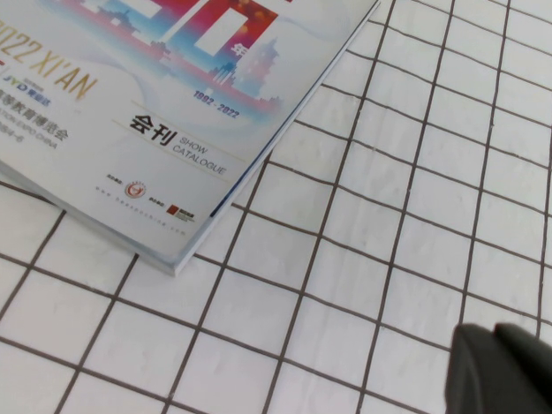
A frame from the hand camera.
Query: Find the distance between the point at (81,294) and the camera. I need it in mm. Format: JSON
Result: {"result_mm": 281}
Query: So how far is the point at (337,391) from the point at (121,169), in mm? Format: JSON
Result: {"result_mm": 175}
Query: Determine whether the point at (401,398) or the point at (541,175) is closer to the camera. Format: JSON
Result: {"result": "point at (401,398)"}
